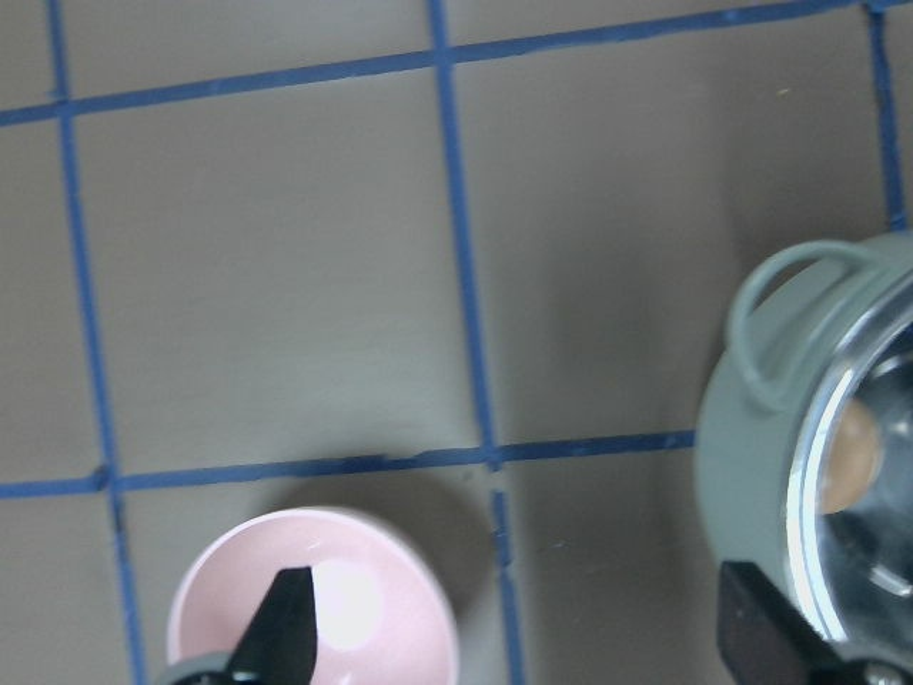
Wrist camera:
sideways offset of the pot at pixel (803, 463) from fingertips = right by 0.131 m
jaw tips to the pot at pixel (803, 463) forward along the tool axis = 0.114 m
